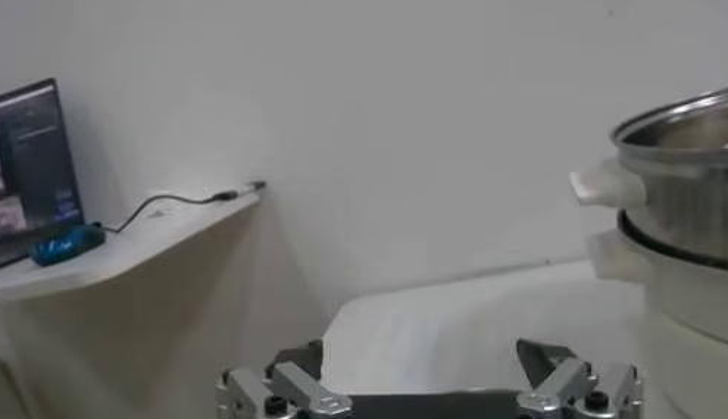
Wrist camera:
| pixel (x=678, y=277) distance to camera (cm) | 30.3 |
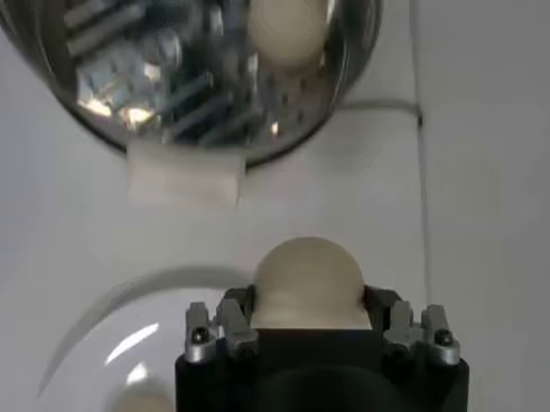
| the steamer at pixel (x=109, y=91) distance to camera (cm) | 35.4 |
